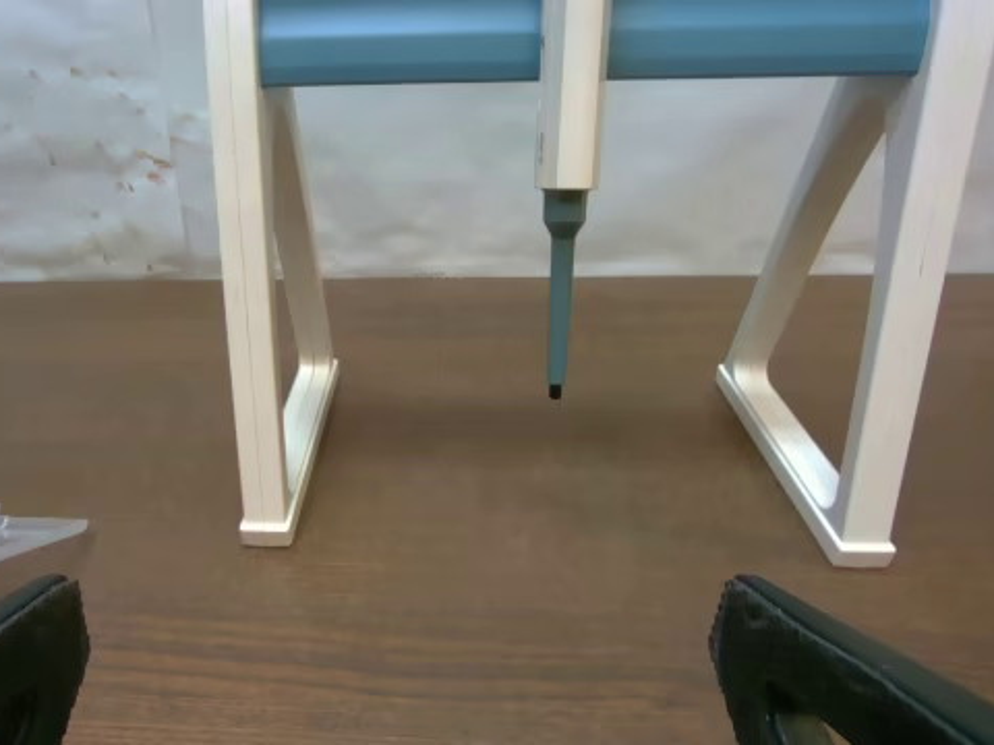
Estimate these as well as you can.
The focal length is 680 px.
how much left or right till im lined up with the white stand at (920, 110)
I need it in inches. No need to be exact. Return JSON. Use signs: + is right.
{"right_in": 8}
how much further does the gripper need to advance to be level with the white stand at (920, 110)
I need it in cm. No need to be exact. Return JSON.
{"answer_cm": 20}
